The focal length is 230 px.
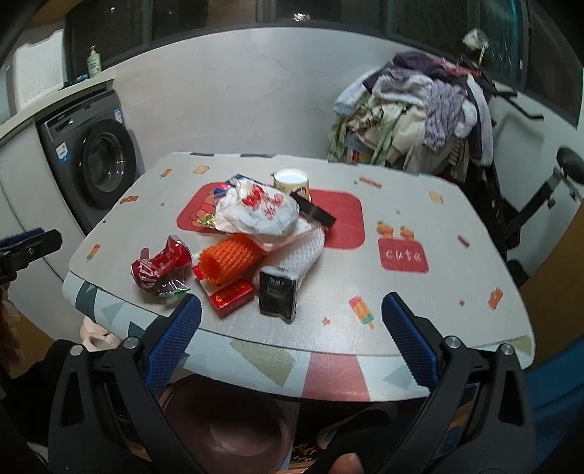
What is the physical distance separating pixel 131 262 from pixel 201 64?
3.620ft

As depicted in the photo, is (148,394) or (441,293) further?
(441,293)

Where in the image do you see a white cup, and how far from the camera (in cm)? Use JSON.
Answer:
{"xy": [292, 180], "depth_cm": 44.2}

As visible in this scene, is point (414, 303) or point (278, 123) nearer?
point (414, 303)

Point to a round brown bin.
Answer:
(233,426)

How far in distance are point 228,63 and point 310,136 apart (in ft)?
2.119

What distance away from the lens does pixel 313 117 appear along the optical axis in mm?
1168

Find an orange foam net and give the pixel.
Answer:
[230,259]

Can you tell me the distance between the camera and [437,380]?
5.4cm

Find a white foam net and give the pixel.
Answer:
[303,251]

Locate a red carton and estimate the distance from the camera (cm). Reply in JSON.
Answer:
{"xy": [230, 295], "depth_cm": 28.8}

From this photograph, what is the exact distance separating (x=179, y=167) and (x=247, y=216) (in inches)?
18.55

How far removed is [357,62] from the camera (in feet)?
3.071

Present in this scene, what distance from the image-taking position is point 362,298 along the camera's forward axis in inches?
12.24

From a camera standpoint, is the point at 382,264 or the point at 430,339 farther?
the point at 382,264

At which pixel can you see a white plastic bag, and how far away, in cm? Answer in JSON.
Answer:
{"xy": [255, 211], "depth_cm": 29.0}

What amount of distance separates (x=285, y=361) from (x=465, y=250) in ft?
1.368

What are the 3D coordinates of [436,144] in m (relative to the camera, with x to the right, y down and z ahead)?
(0.527, -0.326, 0.648)

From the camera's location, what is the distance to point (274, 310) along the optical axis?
0.938 feet

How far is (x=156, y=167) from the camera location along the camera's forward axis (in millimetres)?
609

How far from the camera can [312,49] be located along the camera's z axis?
889 mm

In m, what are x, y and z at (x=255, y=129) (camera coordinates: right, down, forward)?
(-0.212, -0.602, 1.189)

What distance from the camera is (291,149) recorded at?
129.3 cm
